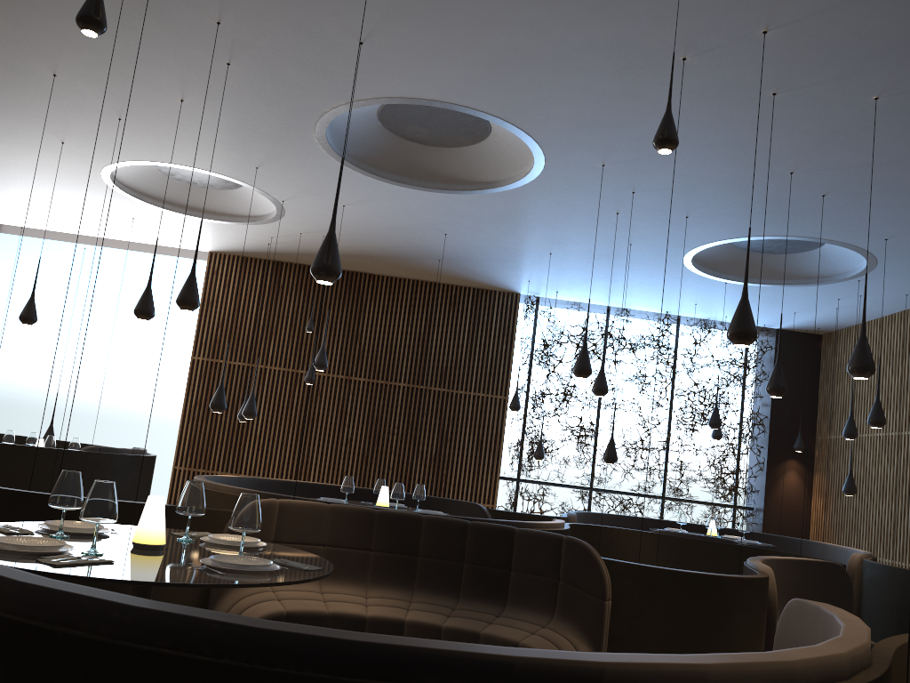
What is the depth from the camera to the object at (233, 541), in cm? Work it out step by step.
Edges: (201, 537), (265, 542)
True span across the line of sight: about 32.6 cm
Span in the image = sqrt((265 - 201)^2 + (542 - 537)^2) = 64 px
Focal length: about 790 px
Distance = focal length * true span / span in the image = 790 * 32.6 / 64 = 402.4 cm
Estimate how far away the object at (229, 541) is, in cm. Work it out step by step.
Edges: (200, 538), (266, 543)
True span across the line of sight: about 33.7 cm
Span in the image = sqrt((266 - 200)^2 + (543 - 538)^2) = 66 px
Distance = focal length * true span / span in the image = 790 * 33.7 / 66 = 403.4 cm
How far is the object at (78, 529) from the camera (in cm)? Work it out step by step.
Edges: (38, 528), (109, 529)
True span across the line of sight: about 34.3 cm
Span in the image = sqrt((109 - 38)^2 + (529 - 528)^2) = 71 px
Distance = focal length * true span / span in the image = 790 * 34.3 / 71 = 381.6 cm
